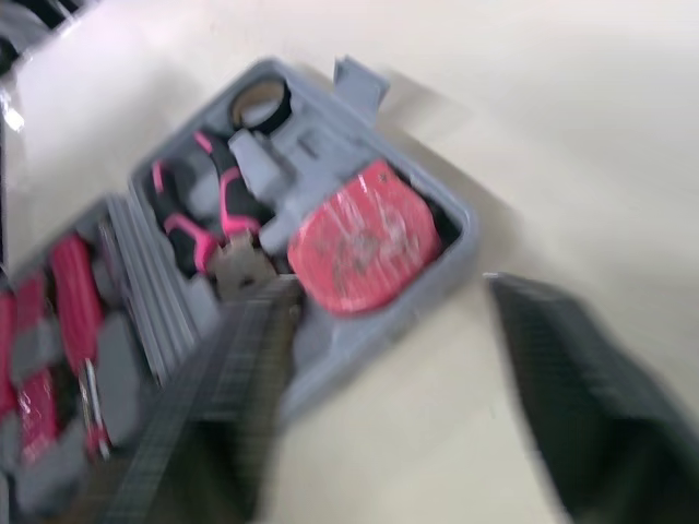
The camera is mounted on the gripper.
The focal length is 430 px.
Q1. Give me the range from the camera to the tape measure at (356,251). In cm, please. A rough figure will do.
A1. Roughly 16 centimeters

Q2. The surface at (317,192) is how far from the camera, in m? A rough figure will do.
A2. Roughly 0.20 meters

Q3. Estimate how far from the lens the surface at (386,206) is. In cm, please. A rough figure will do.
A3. Roughly 17 centimeters

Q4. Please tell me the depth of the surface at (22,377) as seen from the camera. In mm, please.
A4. Roughly 223 millimeters

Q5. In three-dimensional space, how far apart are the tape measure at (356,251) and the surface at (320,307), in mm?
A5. Roughly 28 millimeters

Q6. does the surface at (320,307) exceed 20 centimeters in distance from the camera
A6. No

